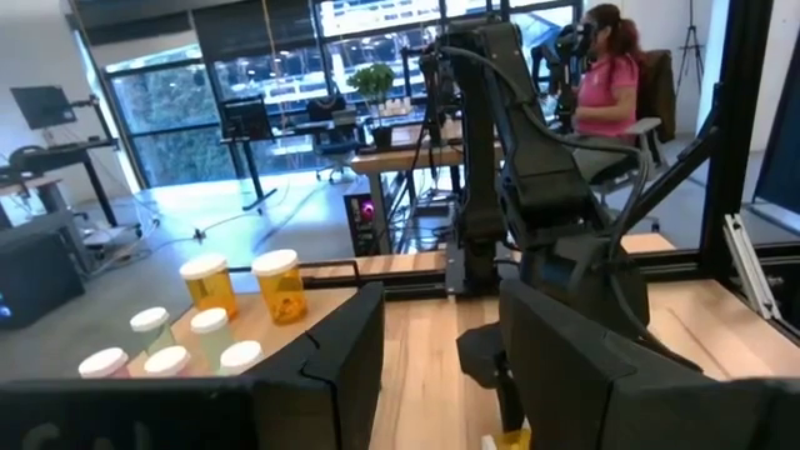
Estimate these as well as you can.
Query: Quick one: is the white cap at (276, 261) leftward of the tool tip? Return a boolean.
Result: true
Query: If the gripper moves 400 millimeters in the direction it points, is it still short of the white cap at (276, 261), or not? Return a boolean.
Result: false
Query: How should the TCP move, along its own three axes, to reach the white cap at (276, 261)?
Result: left by 136 millimeters, then down by 110 millimeters, then forward by 265 millimeters
